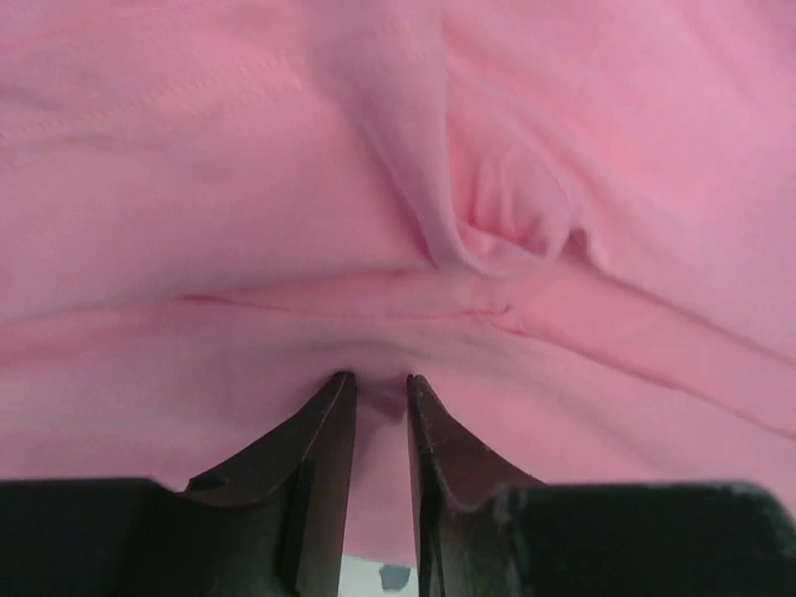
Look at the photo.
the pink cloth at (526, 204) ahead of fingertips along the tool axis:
30 mm
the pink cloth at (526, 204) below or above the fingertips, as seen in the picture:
above
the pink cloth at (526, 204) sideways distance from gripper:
42 mm right
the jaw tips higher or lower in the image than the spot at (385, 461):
higher
